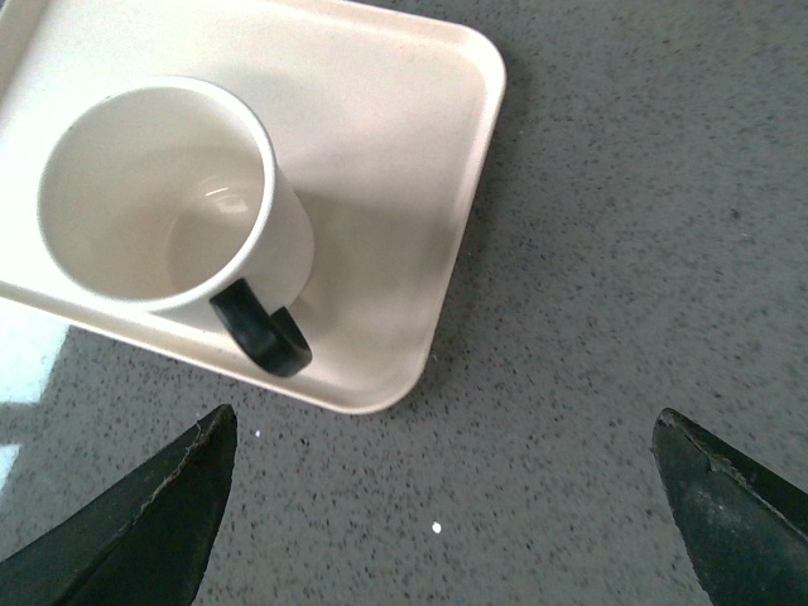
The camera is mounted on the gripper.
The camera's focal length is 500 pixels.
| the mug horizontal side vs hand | left |
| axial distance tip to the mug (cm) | 18.2 |
